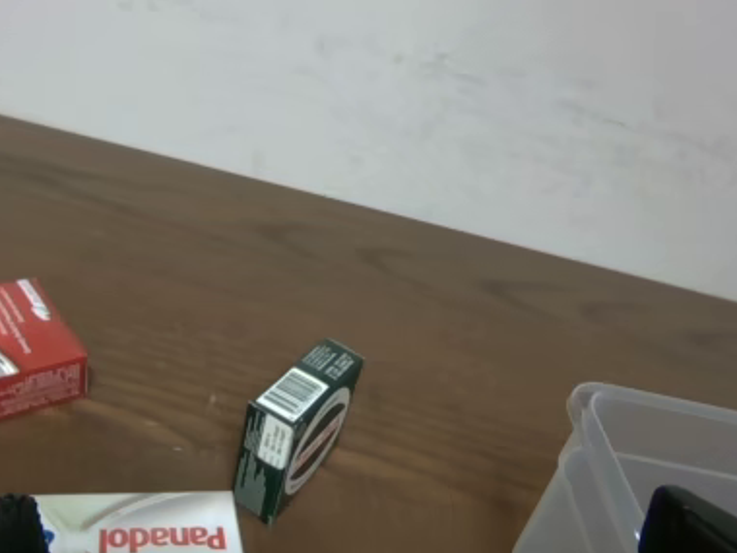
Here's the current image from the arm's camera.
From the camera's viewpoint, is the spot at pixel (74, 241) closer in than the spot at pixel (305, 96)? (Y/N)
Y

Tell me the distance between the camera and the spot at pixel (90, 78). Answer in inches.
21.9 inches

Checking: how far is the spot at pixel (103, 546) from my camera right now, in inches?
8.7 inches

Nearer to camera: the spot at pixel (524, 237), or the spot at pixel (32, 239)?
the spot at pixel (32, 239)

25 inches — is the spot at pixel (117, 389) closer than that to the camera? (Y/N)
Y

